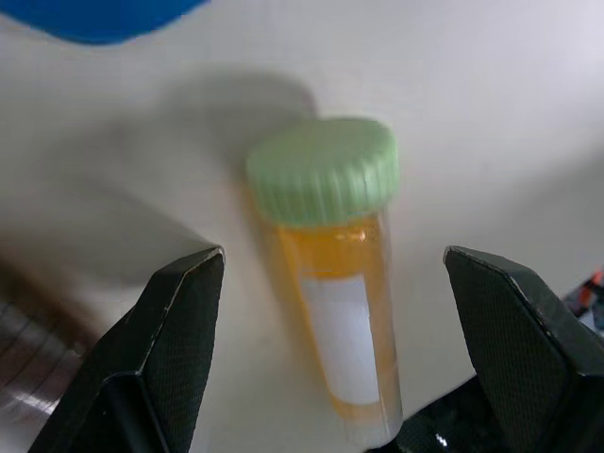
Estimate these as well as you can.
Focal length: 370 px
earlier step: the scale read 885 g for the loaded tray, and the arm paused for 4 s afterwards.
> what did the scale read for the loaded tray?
the scale read 885 g for the loaded tray.
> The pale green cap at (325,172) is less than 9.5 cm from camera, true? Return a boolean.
True
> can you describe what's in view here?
a small see-through bottle with a ridged green lid, orange contents and a blank white label is on a pale surface between two black gripper fingers. part of something blue shows at the top left, and a shiny brownish object is at the lower left. there's also something dark with a bit of red and blue over on the right, and the picture is a bit blurry.
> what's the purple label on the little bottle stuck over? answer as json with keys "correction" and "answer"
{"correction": "the label is white, not purple", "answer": "it's stuck over the side of the bottle, which looks orange"}
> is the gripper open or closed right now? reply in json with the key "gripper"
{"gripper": "open"}
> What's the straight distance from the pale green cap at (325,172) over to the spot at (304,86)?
3.2 cm.
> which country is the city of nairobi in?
nairobi is in kenya.
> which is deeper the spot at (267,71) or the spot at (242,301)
The spot at (242,301).
